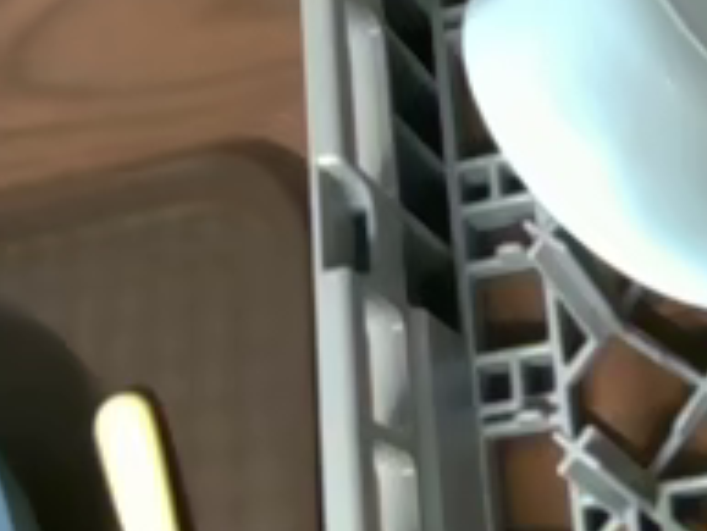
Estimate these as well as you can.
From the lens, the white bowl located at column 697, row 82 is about 0.27 metres away.
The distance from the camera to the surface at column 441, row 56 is 0.41 metres.
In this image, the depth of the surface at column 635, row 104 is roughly 0.28 metres.
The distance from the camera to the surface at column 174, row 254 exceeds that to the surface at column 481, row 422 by 0.08 metres.
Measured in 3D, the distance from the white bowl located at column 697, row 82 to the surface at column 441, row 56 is 0.15 metres.
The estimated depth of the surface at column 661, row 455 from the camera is 0.34 metres.
